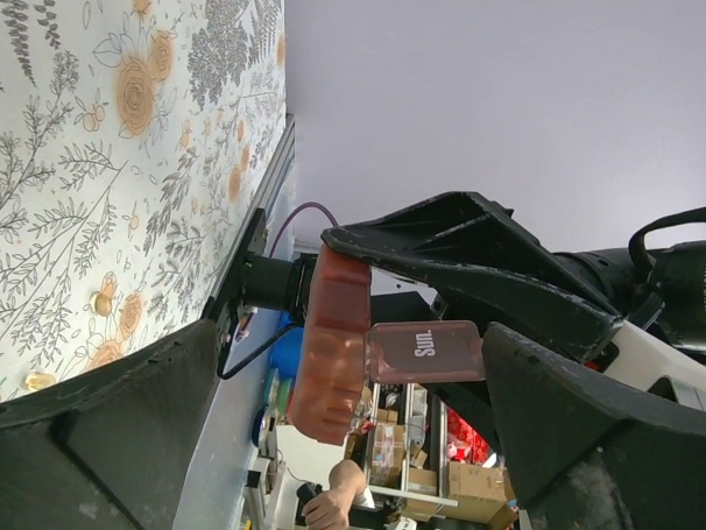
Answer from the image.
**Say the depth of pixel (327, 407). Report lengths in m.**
0.158 m.

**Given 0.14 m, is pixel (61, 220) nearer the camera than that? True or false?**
False.

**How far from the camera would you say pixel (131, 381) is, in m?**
0.092 m.

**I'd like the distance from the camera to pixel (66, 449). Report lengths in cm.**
7.1 cm.

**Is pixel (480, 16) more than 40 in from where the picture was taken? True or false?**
False.

